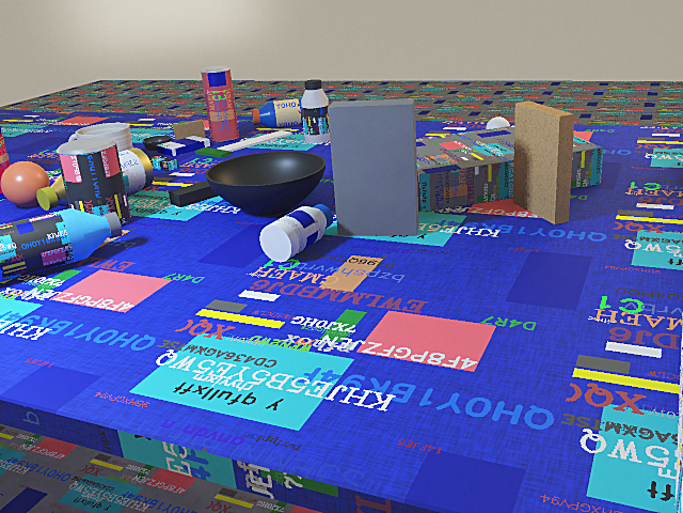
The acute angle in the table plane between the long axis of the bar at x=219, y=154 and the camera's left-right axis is 39°.
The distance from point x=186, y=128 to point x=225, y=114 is 9 cm.
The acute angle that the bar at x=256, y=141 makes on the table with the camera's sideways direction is 44°.
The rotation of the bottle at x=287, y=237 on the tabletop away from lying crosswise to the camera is 58°.
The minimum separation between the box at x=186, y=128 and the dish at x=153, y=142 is 1 cm.
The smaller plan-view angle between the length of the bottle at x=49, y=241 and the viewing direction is 59°.
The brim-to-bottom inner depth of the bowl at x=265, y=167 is 5 cm.
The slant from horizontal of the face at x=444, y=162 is 0°.
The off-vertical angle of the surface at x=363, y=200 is 0°.
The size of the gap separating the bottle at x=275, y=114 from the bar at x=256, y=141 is 2 cm.
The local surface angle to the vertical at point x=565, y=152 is 0°.
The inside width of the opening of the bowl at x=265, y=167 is 15 cm.
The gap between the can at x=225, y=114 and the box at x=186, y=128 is 2 cm.
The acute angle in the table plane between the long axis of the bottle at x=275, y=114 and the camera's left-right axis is 11°.
